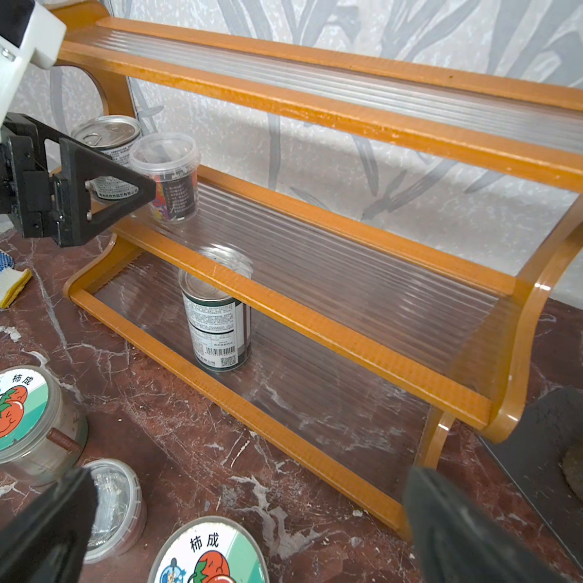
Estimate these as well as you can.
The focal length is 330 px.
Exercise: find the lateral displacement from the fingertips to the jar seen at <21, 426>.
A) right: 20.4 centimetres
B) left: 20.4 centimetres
B)

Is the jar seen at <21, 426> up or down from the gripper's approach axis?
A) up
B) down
B)

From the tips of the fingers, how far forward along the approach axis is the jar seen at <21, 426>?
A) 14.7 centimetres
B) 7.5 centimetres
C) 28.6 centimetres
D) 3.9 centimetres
A)

